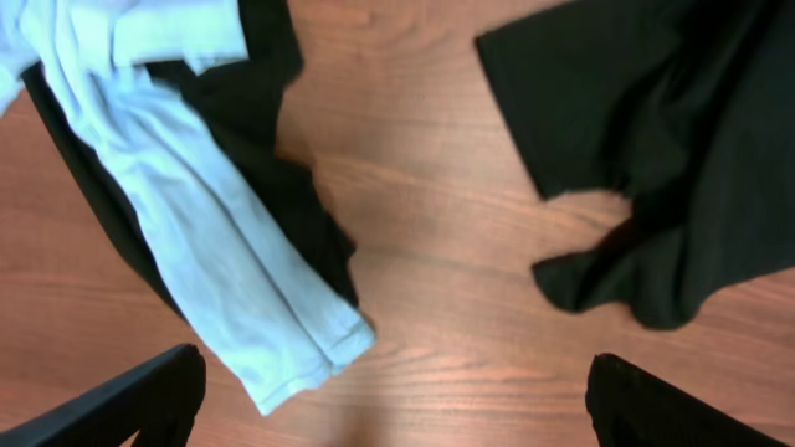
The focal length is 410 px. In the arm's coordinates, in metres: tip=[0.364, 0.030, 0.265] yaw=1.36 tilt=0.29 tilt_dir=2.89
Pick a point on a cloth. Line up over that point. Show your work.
Cloth: pixel (266, 314)
Where the gripper would land: (394, 211)
Error right in the picture ~ -0.109 m
Error up in the picture ~ -0.087 m
Picture right, in the arm's axes = (cos(yaw), sin(yaw)) = (cos(1.36), sin(1.36)) = (0.209, 0.978)
Picture up, in the arm's axes = (-sin(yaw), cos(yaw)) = (-0.978, 0.209)
Move = error right * picture right + error up * picture up = -0.109 * (0.209, 0.978) + (-0.087) * (-0.978, 0.209) = (0.062, -0.125) m
Target = tip + move = (0.364, 0.030) + (0.062, -0.125) = (0.426, -0.095) m
Length of the move = sqrt(0.062**2 + (-0.125)**2) = 0.140 m
Lined up to begin with (within 0.02 m)? 0.140 >= 0.02, so no
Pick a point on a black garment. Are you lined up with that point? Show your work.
Black garment: pixel (644, 85)
Where the gripper would land: (394, 211)
Error right in the picture ~ 0.205 m
Error up in the picture ~ 0.110 m
Picture right, in the arm's axes = (cos(yaw), sin(yaw)) = (cos(1.36), sin(1.36)) = (0.209, 0.978)
Picture up, in the arm's axes = (-sin(yaw), cos(yaw)) = (-0.978, 0.209)
Move = error right * picture right + error up * picture up = 0.205 * (0.209, 0.978) + 0.110 * (-0.978, 0.209) = (-0.065, 0.223) m
Target = tip + move = (0.364, 0.030) + (-0.065, 0.223) = (0.299, 0.253) m
Length of the move = sqrt((-0.065)**2 + 0.223**2) = 0.232 m
Lined up (within 0.02 m)? 0.232 >= 0.02, so no
